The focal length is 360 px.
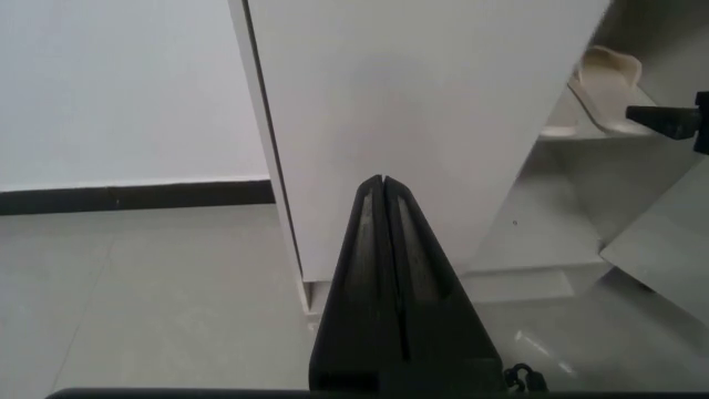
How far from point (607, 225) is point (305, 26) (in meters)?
0.617

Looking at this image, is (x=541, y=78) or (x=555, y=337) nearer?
(x=541, y=78)

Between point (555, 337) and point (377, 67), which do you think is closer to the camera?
point (377, 67)

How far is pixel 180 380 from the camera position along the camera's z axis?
589mm

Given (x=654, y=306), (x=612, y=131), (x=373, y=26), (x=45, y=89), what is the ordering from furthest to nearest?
(x=654, y=306) → (x=45, y=89) → (x=612, y=131) → (x=373, y=26)

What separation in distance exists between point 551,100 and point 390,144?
0.148 m

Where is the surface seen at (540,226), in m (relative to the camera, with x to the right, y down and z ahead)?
(0.338, 0.041, 0.640)

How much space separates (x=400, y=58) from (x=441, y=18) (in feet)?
0.131

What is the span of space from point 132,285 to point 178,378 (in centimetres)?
20.8

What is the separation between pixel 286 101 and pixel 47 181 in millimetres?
682

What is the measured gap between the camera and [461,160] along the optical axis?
0.369 meters

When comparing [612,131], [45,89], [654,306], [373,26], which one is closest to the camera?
[373,26]

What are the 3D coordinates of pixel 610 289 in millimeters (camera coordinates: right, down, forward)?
(530, 176, 723)

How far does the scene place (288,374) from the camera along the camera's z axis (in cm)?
60.8

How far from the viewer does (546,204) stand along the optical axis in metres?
0.666

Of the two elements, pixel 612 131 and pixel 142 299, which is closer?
pixel 612 131

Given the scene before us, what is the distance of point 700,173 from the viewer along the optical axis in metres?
0.445

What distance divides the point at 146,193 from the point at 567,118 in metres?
0.748

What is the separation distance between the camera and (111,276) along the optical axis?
692 mm

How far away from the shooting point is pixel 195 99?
597 millimetres

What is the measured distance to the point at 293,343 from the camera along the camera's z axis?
0.635 meters

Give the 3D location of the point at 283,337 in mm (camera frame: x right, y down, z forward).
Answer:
(-123, 239, 640)

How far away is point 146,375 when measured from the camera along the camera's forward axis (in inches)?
23.58
